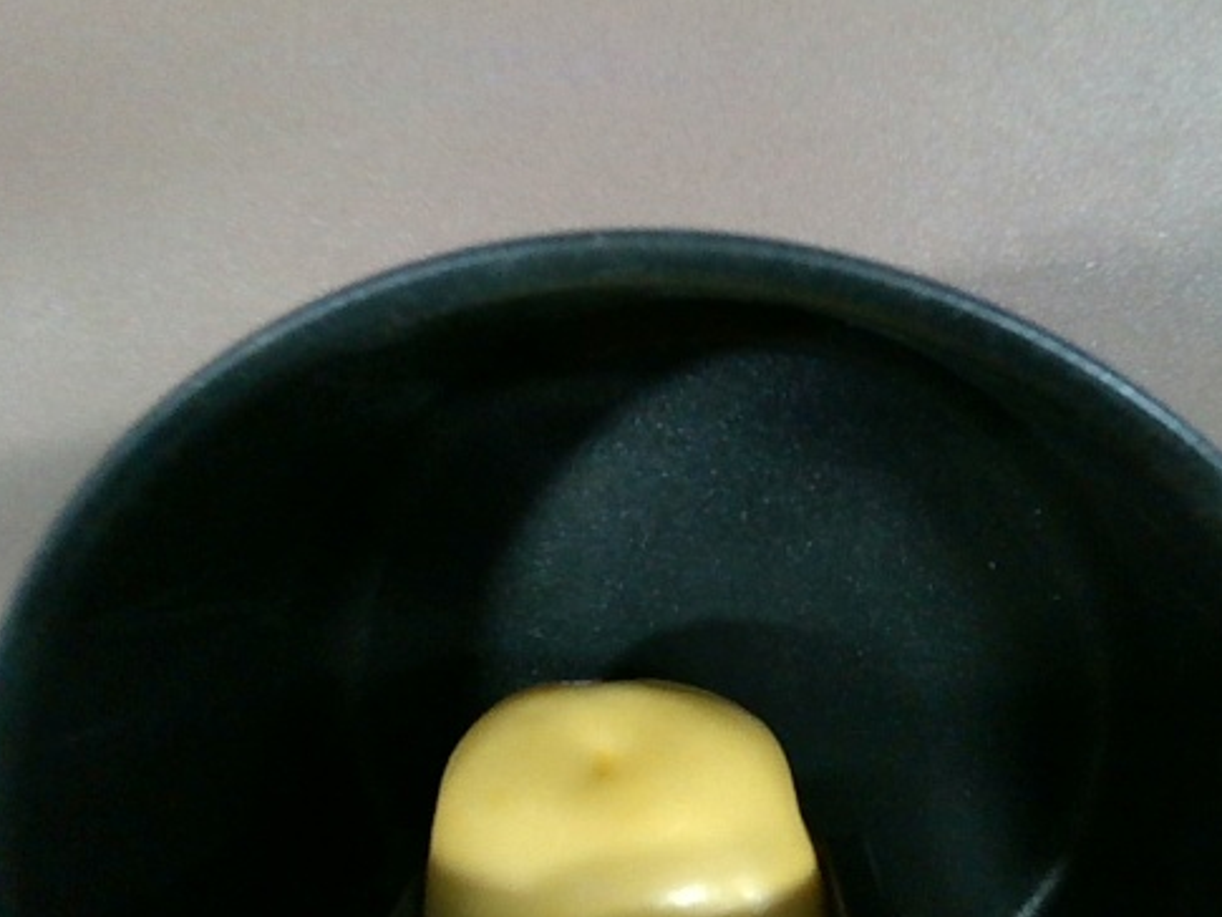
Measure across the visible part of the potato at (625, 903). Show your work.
Actual span ≈ 5.8 cm
Edge pixels: (424, 903), (830, 903)
Apparent span = 830 − 424 = 406 px
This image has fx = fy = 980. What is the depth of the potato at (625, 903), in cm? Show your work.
Distance = focal length × actual span / apparent span = 980 × 5.8 / 406 = 14.0 cm
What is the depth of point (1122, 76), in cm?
16.1
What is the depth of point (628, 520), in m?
0.18
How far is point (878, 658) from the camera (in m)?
0.18
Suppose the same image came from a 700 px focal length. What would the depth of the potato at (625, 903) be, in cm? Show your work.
Distance = focal length × actual span / apparent span = 700 × 5.8 / 406 = 10.0 cm
